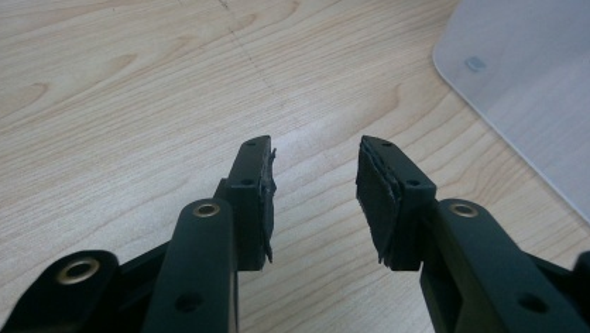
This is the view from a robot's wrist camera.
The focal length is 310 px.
As the crow flies, the box seen at (531, 89) to the spot at (445, 188) is 99 mm.
The spot at (229, 160) and the spot at (371, 30) differ in depth, and the closer of them is the spot at (229, 160).
Of the two, the spot at (319, 158) and the box seen at (531, 89), the one nearest the camera is the spot at (319, 158).
The camera sees the spot at (445, 188) at a depth of 157 mm.
Between the spot at (109, 105) and the spot at (192, 263), the nearer to the camera turns out to be the spot at (192, 263).
Judging by eye, the spot at (81, 64) is 181 mm from the camera.
